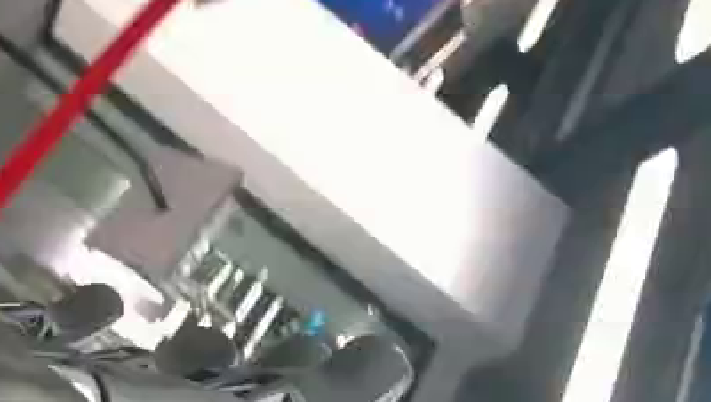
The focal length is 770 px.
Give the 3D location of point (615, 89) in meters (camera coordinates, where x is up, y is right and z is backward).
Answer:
(0.675, 1.528, -4.901)

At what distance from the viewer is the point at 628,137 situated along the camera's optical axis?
4364mm

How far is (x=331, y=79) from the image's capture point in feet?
12.559

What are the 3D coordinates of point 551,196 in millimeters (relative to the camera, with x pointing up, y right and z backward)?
(31, 1023, -4359)

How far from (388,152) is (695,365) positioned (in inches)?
70.09

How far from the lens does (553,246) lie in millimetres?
4245

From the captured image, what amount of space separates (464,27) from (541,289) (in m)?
4.220

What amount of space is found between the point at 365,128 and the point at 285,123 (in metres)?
0.443

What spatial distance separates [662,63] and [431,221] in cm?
180.3

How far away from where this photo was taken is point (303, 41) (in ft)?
12.538

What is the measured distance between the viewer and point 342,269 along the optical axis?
406.7 centimetres

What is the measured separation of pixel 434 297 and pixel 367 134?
2.789 ft

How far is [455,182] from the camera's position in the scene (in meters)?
4.025

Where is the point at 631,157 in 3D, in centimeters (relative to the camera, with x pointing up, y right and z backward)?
(23.1, 138.4, -421.9)

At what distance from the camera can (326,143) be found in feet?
12.080

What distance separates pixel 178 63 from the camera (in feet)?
11.176

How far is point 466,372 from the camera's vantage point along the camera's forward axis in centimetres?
415.8

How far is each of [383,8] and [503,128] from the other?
2.686 meters
